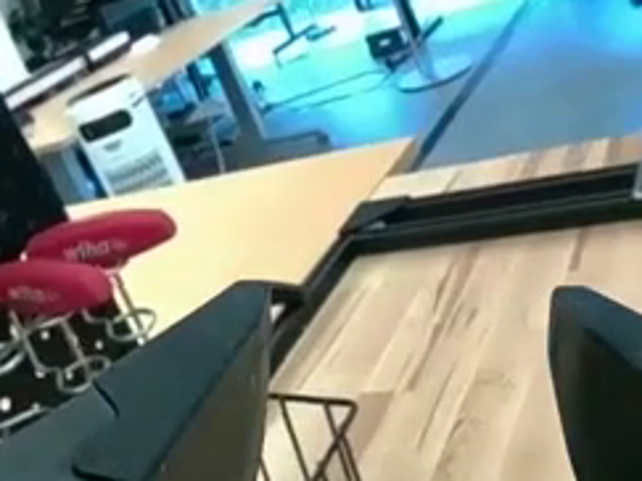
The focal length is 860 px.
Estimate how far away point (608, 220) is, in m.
0.744
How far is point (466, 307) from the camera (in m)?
0.709
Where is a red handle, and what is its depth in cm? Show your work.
Position in the image: (101, 239)
Edge pixels: (31, 258), (175, 225)
Apparent span = sqrt((175 - 31)^2 + (258 - 225)^2) = 148 px
True span: about 7.4 cm
Distance = focal length * true span / apparent span = 860 * 7.4 / 148 = 43.0 cm
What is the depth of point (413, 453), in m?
0.567
